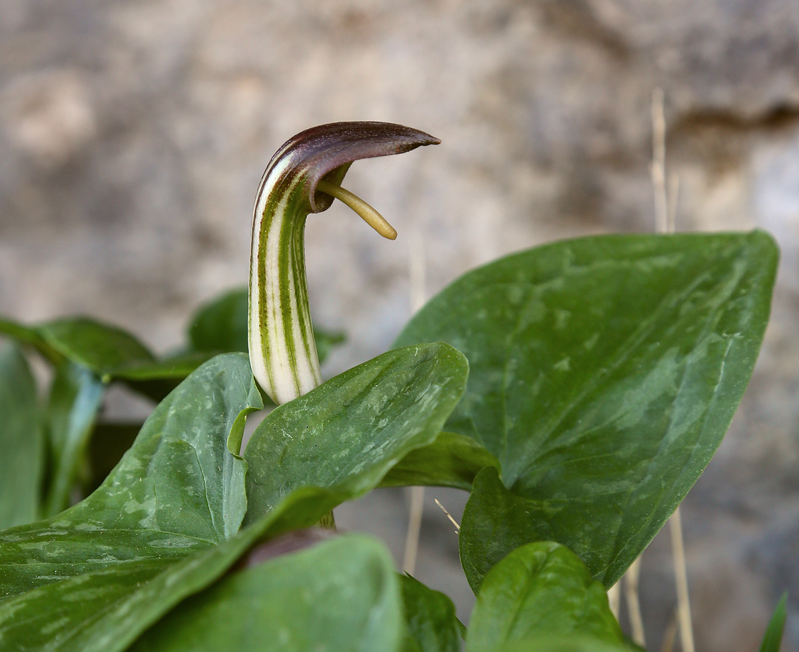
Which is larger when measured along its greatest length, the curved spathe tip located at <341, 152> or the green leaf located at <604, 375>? The green leaf.
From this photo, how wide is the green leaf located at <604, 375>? 3.1 inches.
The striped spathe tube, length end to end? 2.4 inches.
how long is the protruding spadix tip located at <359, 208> 0.8 inches.
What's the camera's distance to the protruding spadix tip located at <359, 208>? 9.1 inches.
